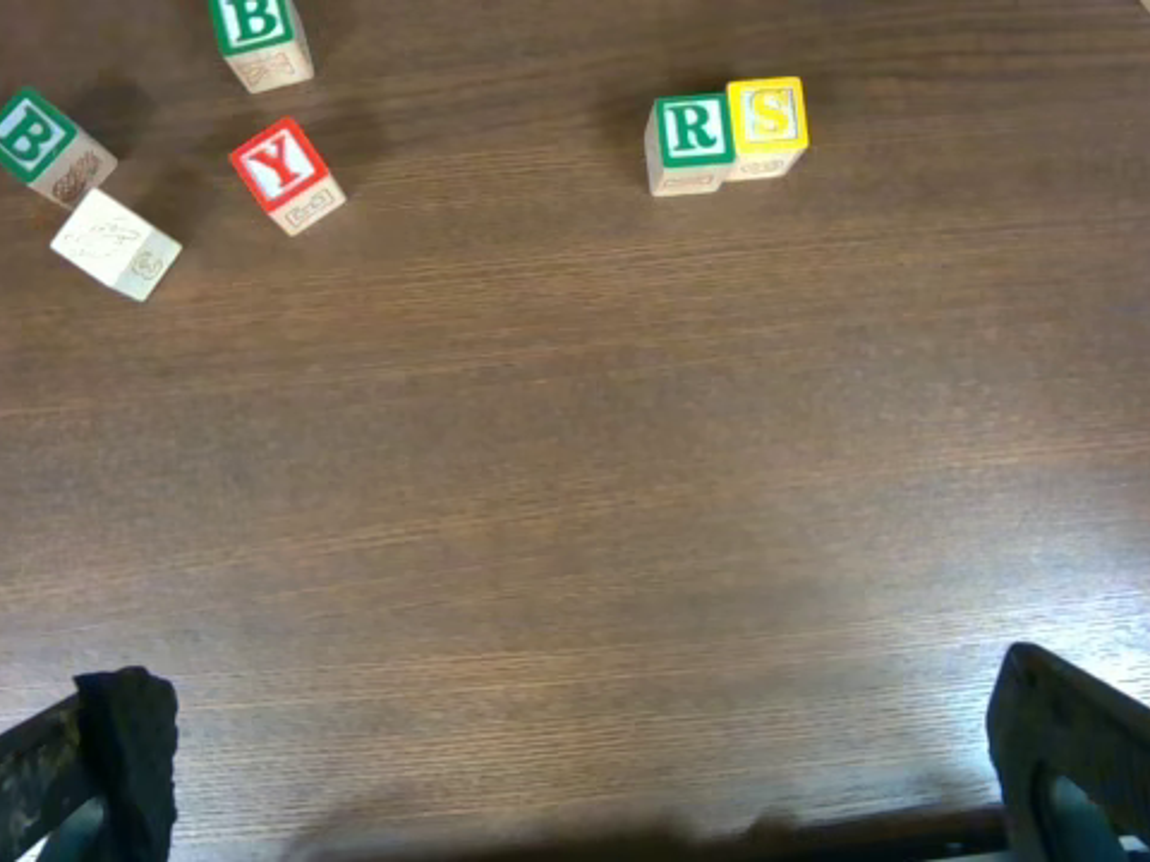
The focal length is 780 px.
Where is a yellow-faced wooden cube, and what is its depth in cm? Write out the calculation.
Location: (767, 111)
Endpoints: (767, 80), (767, 178)
Size in the image = 178 - 80 = 98 px
True size ≈ 3.8 cm
Depth = focal length × true size / size in the image = 780 × 3.8 / 98 = 30.2 cm
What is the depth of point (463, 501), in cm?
33.2
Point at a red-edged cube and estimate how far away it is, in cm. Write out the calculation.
Location: (279, 164)
Endpoints: (256, 199), (319, 156)
Size in the image = √((319 - 256)² + (199 - 156)²) = 76 px
True size ≈ 3.0 cm
Depth = focal length × true size / size in the image = 780 × 3.0 / 76 = 30.8 cm
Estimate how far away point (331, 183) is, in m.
0.317
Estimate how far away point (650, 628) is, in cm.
33.0
